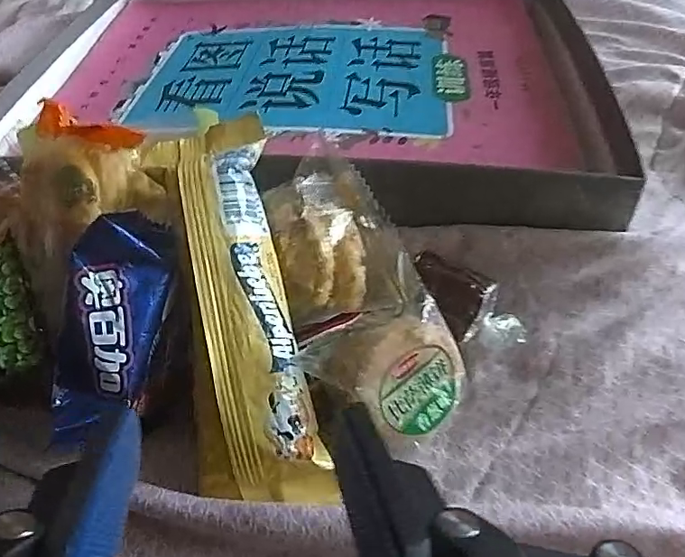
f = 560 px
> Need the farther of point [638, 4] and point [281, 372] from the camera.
point [638, 4]
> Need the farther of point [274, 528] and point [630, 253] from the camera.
point [630, 253]
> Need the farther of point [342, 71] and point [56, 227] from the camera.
point [342, 71]
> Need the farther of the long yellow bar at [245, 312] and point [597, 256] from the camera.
point [597, 256]
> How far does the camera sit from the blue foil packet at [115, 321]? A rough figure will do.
14 cm
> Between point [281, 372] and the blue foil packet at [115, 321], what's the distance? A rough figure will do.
5 cm
